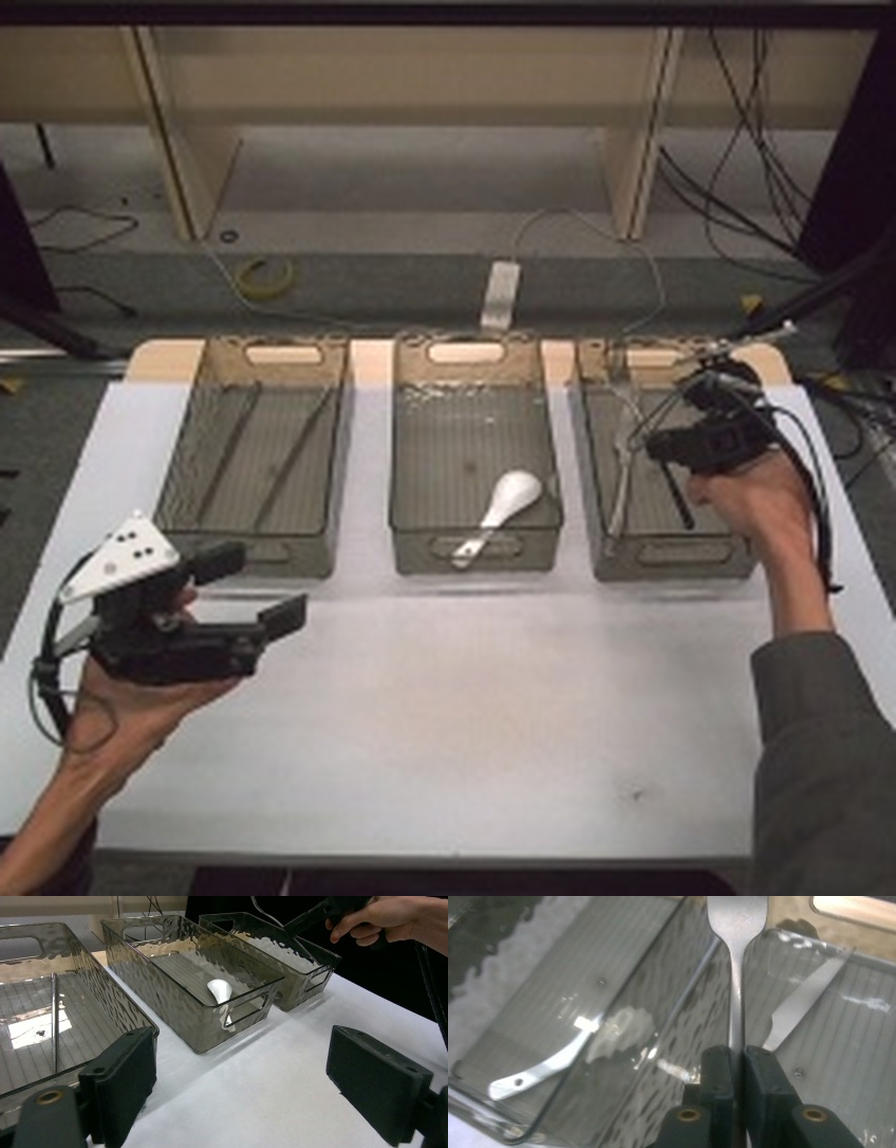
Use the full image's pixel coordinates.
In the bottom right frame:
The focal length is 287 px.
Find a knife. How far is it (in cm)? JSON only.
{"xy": [804, 1001], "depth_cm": 23.7}
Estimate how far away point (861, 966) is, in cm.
24.6
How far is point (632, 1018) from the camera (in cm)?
18.7
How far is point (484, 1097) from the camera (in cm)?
22.2
